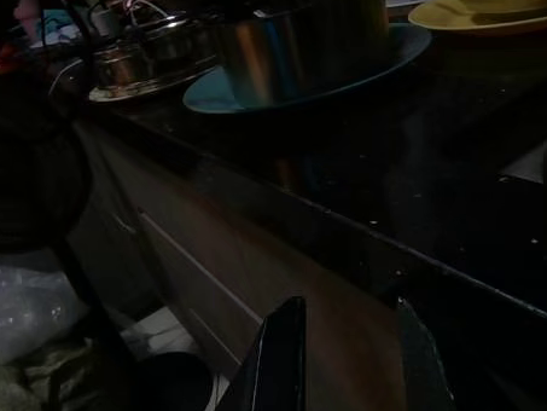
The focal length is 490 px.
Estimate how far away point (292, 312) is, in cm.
9.9
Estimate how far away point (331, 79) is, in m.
0.362
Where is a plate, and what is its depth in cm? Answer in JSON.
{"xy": [210, 96], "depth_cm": 44.0}
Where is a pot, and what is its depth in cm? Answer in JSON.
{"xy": [333, 32], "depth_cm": 34.8}
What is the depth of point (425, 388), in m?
0.086
